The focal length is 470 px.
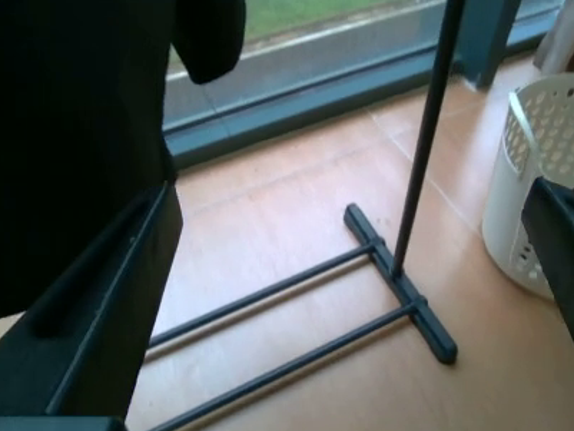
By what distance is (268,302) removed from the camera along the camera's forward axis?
0.98 meters

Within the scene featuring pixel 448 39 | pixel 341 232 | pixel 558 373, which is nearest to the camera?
pixel 448 39

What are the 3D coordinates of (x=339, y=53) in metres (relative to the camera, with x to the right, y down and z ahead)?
(0.144, -0.440, 1.266)

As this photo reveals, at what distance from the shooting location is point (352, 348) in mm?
902

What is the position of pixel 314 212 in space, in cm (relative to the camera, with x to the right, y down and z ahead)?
(6.4, -0.7, 111.4)

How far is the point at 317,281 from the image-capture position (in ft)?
3.28

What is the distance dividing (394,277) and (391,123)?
20.09 inches

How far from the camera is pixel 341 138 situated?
4.158 feet

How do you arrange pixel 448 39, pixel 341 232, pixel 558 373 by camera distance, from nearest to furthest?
1. pixel 448 39
2. pixel 558 373
3. pixel 341 232

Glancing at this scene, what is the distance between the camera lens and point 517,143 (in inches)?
31.09

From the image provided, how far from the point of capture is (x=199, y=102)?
1194 mm

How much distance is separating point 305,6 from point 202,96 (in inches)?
13.13

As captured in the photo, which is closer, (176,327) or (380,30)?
(176,327)

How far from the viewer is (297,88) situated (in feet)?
4.19

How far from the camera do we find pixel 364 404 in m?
0.84

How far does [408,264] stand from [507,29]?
73.0 centimetres

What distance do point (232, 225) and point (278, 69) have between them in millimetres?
429

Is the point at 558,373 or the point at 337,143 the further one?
the point at 337,143

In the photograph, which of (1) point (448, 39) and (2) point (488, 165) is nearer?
(1) point (448, 39)

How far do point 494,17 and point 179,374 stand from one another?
116.2cm

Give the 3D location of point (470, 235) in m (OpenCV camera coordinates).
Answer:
(0.421, 0.046, 1.054)

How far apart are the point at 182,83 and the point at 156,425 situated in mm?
752

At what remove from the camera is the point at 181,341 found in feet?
3.08
